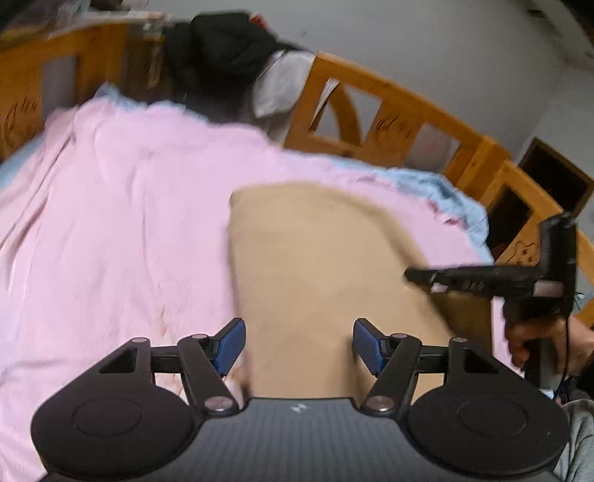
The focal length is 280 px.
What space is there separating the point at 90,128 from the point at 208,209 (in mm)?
307

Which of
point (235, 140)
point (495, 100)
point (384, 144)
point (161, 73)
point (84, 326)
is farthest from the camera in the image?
point (495, 100)

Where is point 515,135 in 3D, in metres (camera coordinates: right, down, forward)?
(2.111, -1.220, 1.937)

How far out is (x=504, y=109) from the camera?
1787 millimetres

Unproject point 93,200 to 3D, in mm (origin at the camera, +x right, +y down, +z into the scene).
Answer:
(-262, -72, 266)

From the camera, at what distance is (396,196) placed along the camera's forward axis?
59.6 centimetres

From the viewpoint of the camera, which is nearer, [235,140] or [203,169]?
[203,169]

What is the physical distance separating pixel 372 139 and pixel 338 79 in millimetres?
175

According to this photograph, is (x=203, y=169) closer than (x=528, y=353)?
No

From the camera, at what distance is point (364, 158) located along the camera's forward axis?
2.156ft

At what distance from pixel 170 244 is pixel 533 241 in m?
0.724

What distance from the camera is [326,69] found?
0.508m

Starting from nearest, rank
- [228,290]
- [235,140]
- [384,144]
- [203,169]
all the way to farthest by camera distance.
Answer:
[228,290], [203,169], [235,140], [384,144]

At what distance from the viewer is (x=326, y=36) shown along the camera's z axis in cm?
156.9

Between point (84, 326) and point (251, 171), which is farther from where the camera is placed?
point (251, 171)

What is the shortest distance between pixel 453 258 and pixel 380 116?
37.0 cm

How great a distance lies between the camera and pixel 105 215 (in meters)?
0.262

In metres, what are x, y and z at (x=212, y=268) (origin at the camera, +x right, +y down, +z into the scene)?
(-0.096, 0.011, 0.280)

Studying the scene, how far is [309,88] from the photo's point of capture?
1.770 ft

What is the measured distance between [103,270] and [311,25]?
85.62 inches

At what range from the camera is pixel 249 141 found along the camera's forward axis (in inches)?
19.59

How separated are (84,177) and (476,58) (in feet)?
8.802

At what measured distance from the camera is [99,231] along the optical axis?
24.6cm
